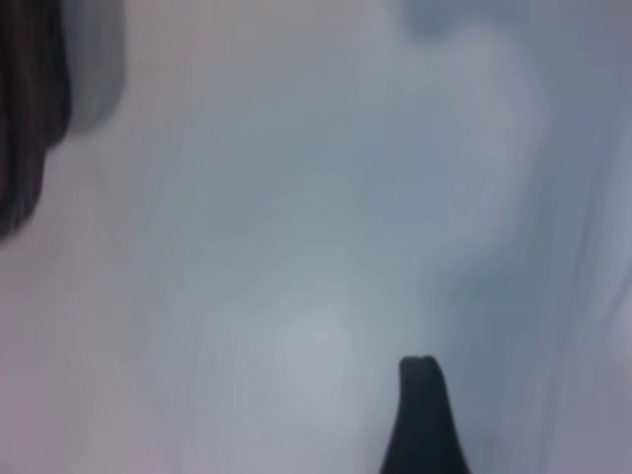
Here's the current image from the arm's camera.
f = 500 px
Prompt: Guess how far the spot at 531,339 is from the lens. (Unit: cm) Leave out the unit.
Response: 32.0

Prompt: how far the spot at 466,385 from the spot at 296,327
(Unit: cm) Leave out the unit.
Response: 11.5

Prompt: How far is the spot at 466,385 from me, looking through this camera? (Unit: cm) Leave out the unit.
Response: 32.8

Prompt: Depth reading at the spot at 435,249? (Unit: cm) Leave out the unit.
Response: 31.5

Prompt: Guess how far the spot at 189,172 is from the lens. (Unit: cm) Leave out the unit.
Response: 32.7

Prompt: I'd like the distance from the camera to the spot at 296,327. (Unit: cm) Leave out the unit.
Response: 33.1

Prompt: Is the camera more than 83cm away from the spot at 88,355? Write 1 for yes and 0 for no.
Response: 0

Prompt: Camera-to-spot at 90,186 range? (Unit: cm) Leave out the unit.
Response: 33.2

